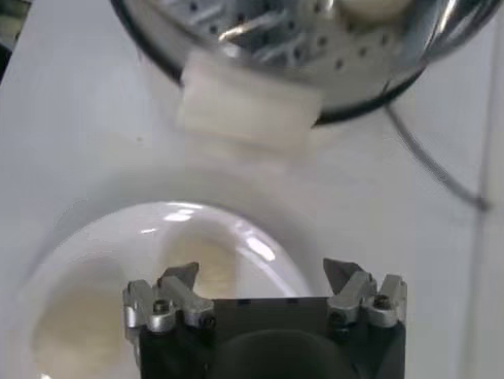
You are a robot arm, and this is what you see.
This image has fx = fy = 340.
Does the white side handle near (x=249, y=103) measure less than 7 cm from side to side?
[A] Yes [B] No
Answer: A
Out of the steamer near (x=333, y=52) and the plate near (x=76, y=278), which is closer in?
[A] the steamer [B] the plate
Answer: A
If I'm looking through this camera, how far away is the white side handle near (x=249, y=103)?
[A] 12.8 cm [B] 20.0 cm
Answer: B
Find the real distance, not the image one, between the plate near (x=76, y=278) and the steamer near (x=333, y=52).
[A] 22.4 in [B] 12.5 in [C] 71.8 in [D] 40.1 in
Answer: B
